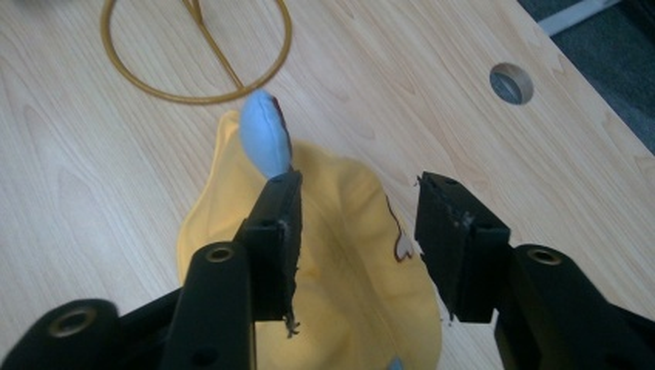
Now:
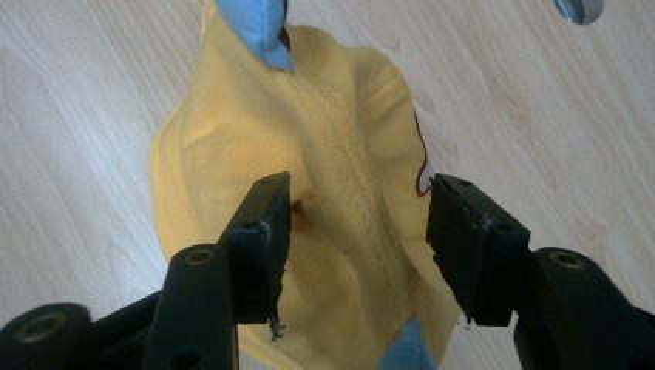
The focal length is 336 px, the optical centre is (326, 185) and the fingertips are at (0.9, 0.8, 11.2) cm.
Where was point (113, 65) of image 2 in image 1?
[146, 172]
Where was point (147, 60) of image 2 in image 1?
[173, 166]
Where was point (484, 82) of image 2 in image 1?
[447, 157]
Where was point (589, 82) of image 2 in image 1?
[533, 149]
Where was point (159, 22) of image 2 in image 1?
[182, 135]
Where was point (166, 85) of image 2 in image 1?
[188, 184]
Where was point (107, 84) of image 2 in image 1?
[141, 187]
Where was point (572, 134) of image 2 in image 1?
[527, 193]
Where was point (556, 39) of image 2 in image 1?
[501, 118]
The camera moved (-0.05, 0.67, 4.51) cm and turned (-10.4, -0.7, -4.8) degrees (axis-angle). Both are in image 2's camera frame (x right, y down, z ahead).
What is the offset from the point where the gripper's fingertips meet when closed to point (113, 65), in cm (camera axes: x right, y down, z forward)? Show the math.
In image 1: (146, 172)
Lens distortion: small
With the camera's turn undone = (146, 172) rotated by (10.4, 0.7, 4.8) degrees = (151, 95)
Parallax in x = 151 - 113 = 38 px
Pixels from centre = 151 - 326 = -175 px
Depth = (focal length * move right - pixels from centre * move ahead) / parallax = (336 * (-0.05) - (-175) * 4.51) / 38 = (-16.8 - (-789.25)) / 38 = 772.45 / 38 = 20.3 cm
Right of the camera ≈ -13.0 cm
Down from the camera ≈ -7.4 cm
From the fingertips = (right, down, depth) - fingertips = (-13.0, -7.4, 20.3) - (0.9, 0.8, 11.2) = (-13.9, -8.2, 9.1) cm
Between the fingers? no
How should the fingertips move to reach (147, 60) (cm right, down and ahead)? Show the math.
In image 1: (173, 166)
Lens distortion: small
With the camera's turn undone = (173, 166) rotated by (10.4, 0.7, 4.8) degrees = (178, 91)
Parallax in x = 178 - 147 = 31 px
Pixels from centre = 178 - 326 = -148 px
Depth = (focal length * move right - pixels from centre * move ahead) / parallax = (336 * (-0.05) - (-148) * 4.51) / 31 = (-16.8 - (-667.48)) / 31 = 650.68 / 31 = 21.0 cm
Right of the camera = (x - centre x) * depth / focal length = (147 - 326) * 21.0 / 336 = -11.2 cm
Down from the camera = (y - centre y) * depth / focal length = (60 - 185) * 21.0 / 336 = -7.8 cm
From the fingertips = (right, down, depth) - fingertips = (-11.2, -7.8, 21.0) - (0.9, 0.8, 11.2) = (-12.1, -8.6, 9.8) cm
Between the fingers? no
